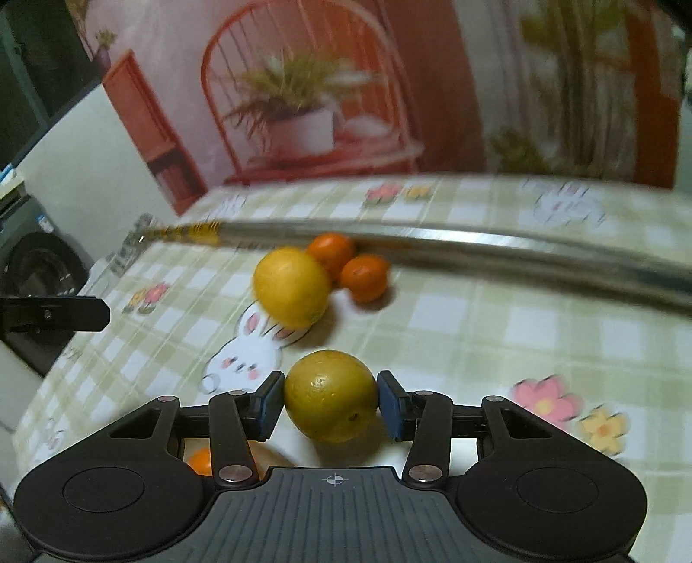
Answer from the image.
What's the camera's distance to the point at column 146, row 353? 293mm
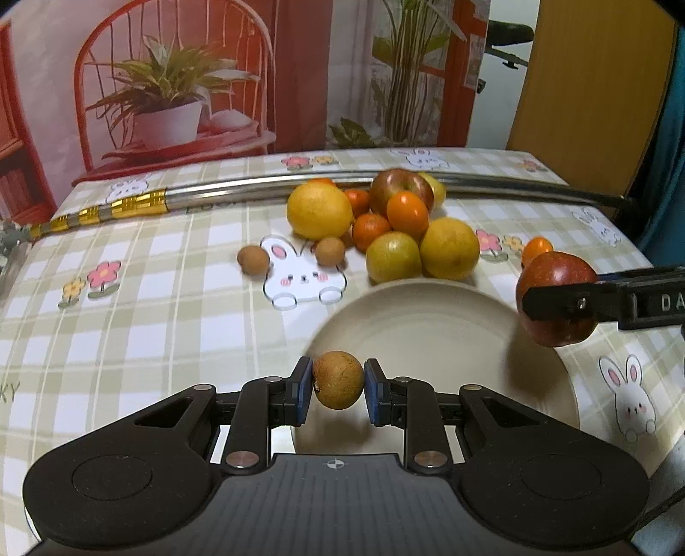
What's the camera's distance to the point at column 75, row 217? 307mm
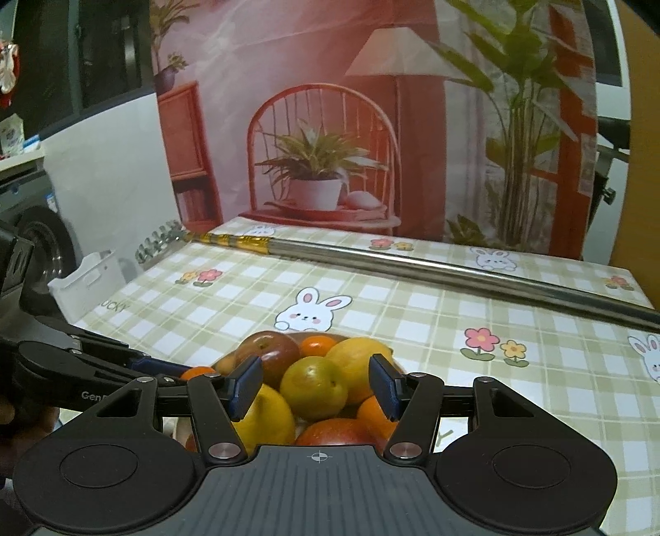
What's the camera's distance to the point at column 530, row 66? 410mm
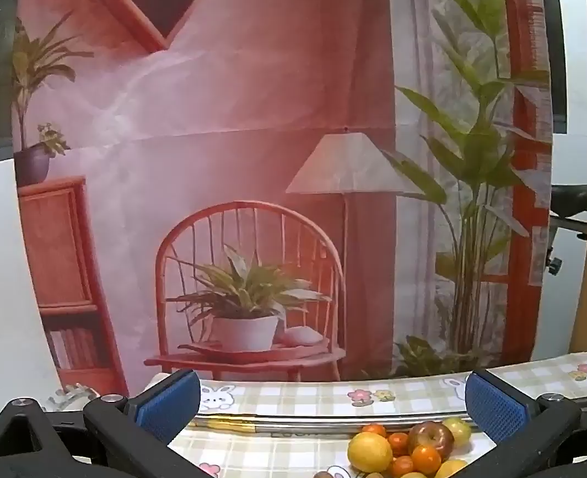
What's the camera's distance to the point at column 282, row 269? 865mm
